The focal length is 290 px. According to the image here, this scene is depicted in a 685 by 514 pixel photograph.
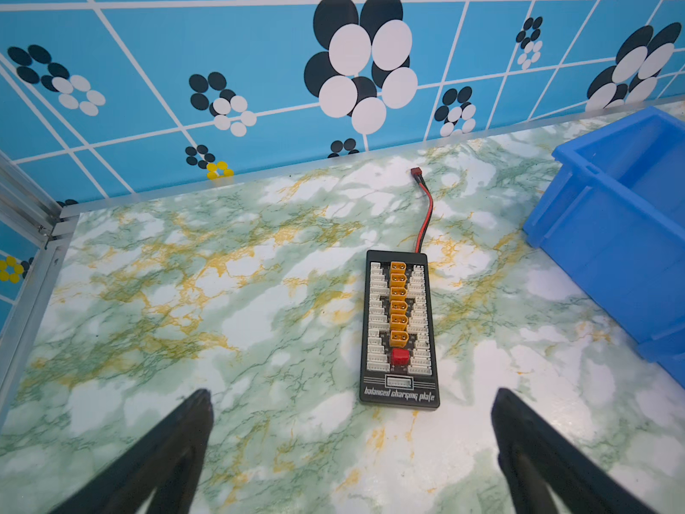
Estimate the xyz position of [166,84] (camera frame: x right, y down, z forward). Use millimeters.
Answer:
(-203, -186, 324)

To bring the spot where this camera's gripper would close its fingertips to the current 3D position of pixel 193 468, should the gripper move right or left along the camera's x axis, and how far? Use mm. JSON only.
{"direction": "left", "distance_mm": 46}

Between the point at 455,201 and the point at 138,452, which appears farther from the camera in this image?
the point at 455,201

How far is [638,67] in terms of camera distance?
0.495m

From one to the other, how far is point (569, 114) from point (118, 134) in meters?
0.728

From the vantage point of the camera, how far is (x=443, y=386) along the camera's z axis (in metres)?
0.267

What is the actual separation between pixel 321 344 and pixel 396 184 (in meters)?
0.229

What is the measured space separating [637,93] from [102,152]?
3.003 feet

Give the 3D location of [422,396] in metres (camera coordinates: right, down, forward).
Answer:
(0.067, 0.109, 0.246)

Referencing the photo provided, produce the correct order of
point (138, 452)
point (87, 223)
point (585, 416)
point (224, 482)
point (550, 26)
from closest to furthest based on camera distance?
1. point (138, 452)
2. point (224, 482)
3. point (585, 416)
4. point (87, 223)
5. point (550, 26)

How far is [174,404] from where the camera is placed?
0.848 ft

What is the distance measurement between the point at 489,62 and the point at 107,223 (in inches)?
22.24

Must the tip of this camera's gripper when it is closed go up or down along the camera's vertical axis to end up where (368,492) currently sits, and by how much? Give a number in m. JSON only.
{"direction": "down", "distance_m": 0.123}

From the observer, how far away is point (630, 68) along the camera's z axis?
0.493 meters

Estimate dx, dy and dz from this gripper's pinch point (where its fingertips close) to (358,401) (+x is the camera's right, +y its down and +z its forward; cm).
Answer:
(1.4, 7.3, 16.3)

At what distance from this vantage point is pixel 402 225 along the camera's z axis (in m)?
0.361

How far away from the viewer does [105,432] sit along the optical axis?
0.247m

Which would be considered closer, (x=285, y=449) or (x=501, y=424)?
(x=501, y=424)

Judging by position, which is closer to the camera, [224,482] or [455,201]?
[224,482]

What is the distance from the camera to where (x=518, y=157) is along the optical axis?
0.428 meters

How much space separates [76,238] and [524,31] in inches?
25.41

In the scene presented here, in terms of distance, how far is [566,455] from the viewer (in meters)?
0.068

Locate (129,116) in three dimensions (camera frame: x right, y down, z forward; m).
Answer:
(-0.255, -0.158, 0.339)

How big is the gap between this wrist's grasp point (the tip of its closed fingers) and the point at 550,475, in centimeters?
5.6

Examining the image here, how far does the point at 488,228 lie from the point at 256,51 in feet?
1.123

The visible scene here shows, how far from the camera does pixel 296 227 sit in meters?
0.359

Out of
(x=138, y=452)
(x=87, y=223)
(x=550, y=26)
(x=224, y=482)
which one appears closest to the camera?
(x=138, y=452)
